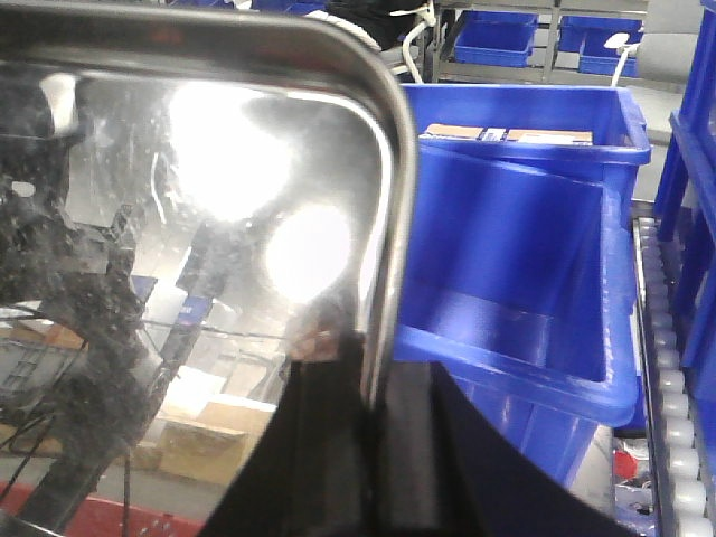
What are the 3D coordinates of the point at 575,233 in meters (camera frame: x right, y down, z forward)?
(0.236, -0.019, 0.598)

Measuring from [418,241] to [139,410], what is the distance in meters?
0.534

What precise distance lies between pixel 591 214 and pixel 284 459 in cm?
55.2

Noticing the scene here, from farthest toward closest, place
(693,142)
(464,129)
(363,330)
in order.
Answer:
(464,129), (693,142), (363,330)

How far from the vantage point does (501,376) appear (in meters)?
0.323

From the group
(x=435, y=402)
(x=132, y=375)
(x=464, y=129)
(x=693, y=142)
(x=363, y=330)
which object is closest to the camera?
(x=435, y=402)

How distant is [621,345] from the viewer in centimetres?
33.3

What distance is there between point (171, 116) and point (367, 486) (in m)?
0.152

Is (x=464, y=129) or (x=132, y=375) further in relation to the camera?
(x=464, y=129)

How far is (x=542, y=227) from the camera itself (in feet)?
2.046

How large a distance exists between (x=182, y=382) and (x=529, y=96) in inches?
33.85

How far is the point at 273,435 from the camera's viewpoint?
0.315ft

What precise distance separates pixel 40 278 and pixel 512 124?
86.6cm

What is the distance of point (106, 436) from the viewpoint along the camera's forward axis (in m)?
0.193

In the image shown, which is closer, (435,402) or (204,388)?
(435,402)

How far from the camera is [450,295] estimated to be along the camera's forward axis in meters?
0.709

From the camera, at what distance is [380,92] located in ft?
0.531

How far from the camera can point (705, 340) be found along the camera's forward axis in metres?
0.493

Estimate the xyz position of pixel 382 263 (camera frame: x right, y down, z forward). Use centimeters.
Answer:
(0.7, 0.3, 14.2)

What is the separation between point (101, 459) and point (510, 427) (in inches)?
9.63

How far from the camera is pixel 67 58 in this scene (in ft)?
0.658

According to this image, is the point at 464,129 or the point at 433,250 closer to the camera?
the point at 433,250

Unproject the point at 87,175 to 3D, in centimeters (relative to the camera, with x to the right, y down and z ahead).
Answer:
(-10.0, -2.8, 20.7)
